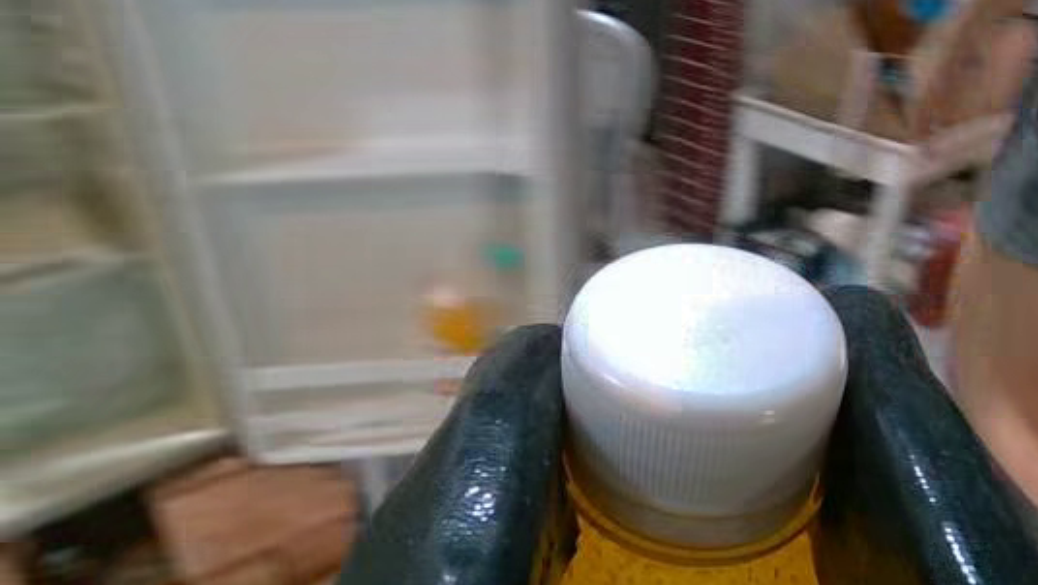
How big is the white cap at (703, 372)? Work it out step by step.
Physical size ~ 3.2 cm
Edge pixels: (703, 245), (703, 547)
Apparent size = 547 - 245 = 302 px
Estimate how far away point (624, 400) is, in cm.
7.0
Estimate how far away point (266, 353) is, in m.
0.863
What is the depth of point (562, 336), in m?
0.080
